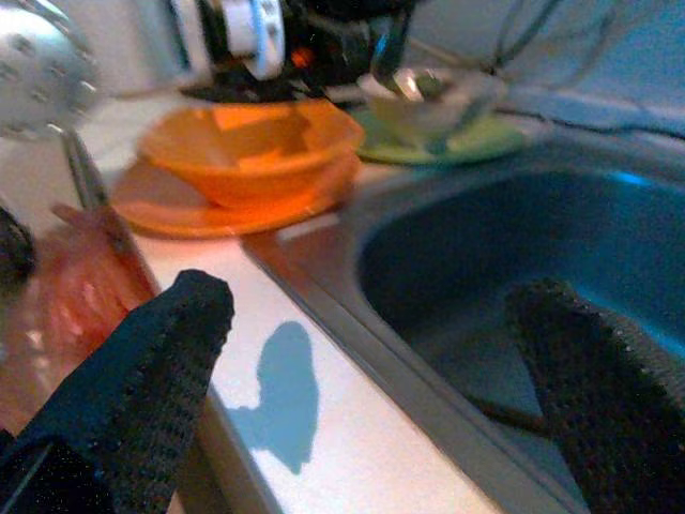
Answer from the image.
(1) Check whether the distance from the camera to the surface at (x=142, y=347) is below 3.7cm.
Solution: No.
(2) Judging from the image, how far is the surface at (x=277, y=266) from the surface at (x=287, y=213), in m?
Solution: 0.056m.
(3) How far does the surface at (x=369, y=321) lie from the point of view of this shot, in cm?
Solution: 25.1cm.
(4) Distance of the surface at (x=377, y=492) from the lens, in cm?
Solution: 16.4cm.
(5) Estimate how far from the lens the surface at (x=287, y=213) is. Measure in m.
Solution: 0.342m.
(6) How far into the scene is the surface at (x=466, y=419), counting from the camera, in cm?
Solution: 19.2cm.
